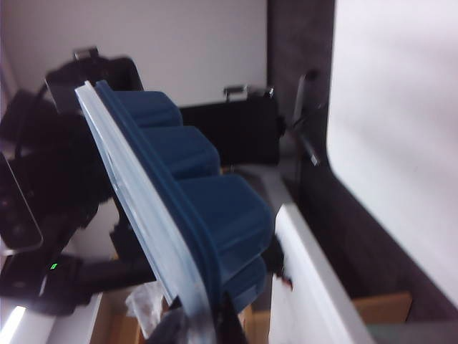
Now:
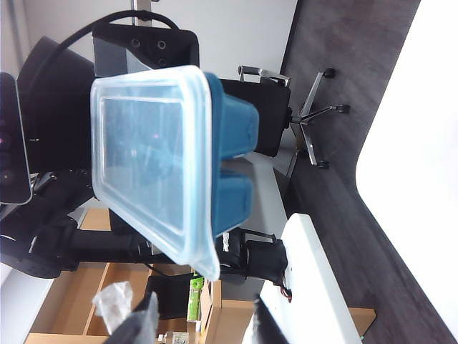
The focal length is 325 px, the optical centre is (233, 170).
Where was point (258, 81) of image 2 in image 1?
[245, 98]
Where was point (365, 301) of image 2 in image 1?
[398, 286]
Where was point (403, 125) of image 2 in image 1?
[349, 100]
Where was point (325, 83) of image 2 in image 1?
[309, 85]
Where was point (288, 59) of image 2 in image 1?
[271, 72]
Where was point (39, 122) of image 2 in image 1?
moved
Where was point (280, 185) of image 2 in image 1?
[292, 192]
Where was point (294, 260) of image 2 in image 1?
[287, 250]
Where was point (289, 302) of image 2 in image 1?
[292, 291]
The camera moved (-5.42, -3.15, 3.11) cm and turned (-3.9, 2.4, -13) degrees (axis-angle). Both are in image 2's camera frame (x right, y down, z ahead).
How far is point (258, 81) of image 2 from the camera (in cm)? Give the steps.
In image 1: (245, 98)
Lens distortion: small
With the camera's turn undone = (245, 98) rotated by (3.9, -2.4, 13) degrees = (250, 78)
Disparity in x = 250 - 258 = -8 px, too small to triangulate
Depth ~ 255.6 cm
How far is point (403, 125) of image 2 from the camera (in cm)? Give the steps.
In image 1: (349, 100)
Lens distortion: small
With the camera's turn undone = (349, 100) rotated by (3.9, -2.4, 13) degrees = (351, 104)
Disparity in x = 351 - 403 = -52 px
Pixels from centre = 351 - 233 = 118 px
Depth = (focal length * move right - pixels from centre * move ahead) / disparity = (325 * (-5.42) - 118 * 3.11) / (-52) = (-1761.5 - 366.98) / (-52) = -2128.48 / (-52) = 40.9 cm
